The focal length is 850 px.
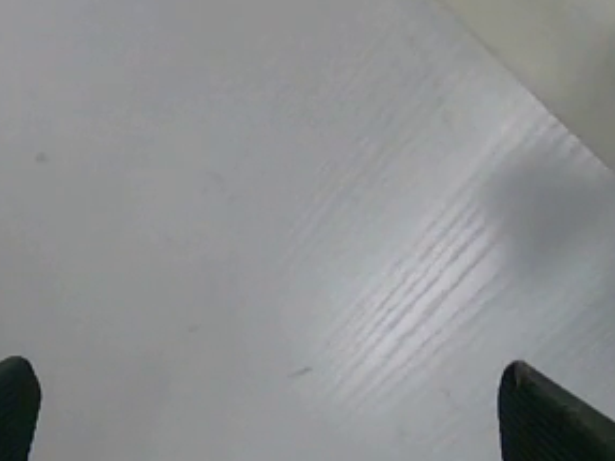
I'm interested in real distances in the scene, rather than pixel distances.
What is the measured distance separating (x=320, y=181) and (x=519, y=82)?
9.2 cm

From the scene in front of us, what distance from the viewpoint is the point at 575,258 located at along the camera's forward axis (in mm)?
331

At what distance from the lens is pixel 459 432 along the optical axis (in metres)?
0.355

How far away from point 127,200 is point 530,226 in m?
0.188

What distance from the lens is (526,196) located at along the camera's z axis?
0.335 meters

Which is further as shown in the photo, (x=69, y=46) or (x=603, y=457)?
(x=69, y=46)

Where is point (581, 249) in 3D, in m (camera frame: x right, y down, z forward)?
(0.107, 0.008, 0.330)

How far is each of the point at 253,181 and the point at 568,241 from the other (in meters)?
0.138

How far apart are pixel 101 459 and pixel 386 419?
0.158m

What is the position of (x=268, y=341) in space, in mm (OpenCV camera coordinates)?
(-18, 51, 384)

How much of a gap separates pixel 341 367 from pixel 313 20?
0.150m

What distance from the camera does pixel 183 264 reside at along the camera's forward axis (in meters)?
0.397

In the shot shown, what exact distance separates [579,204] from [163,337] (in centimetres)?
20.1

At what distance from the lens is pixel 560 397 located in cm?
12.5

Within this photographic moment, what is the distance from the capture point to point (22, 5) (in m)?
0.416

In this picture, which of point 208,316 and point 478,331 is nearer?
point 478,331

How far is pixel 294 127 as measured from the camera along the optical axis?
1.211 ft

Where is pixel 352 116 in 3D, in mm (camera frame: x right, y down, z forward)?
(19, -47, 359)

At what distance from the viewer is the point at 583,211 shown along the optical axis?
0.328 m

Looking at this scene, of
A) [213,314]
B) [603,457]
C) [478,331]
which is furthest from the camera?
[213,314]

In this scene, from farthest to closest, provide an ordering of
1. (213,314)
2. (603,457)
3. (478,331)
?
1. (213,314)
2. (478,331)
3. (603,457)

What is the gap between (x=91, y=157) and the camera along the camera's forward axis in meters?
0.410
